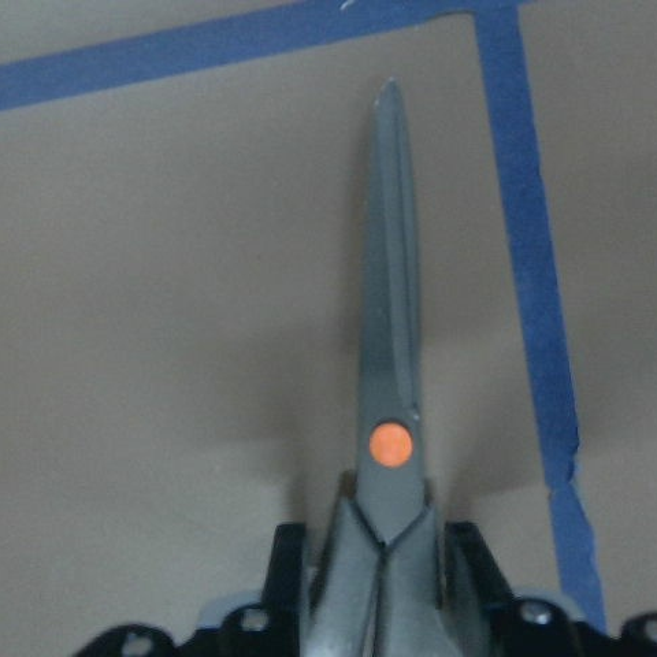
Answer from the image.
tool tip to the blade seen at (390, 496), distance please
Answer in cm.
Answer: 2.3 cm
